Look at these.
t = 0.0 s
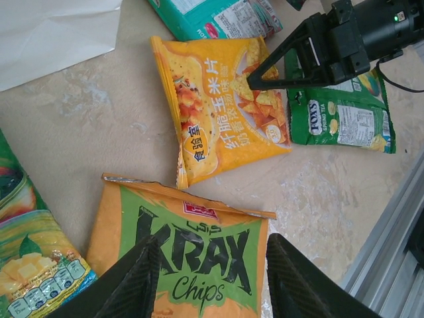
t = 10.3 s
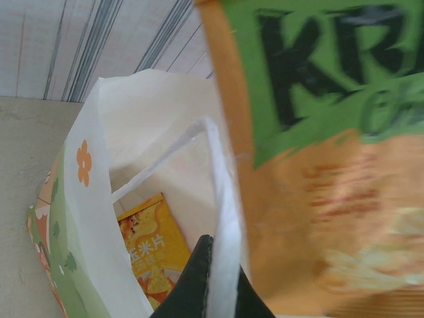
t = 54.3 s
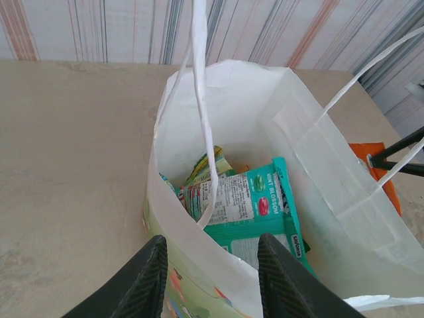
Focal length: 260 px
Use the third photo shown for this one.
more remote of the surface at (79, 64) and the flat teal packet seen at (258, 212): The surface at (79, 64).
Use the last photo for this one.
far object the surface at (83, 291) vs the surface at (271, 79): The surface at (83, 291).
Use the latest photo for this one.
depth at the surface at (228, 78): 243 mm.
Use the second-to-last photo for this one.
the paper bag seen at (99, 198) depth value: 140 mm.
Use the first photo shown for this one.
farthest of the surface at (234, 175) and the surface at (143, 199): The surface at (234, 175).
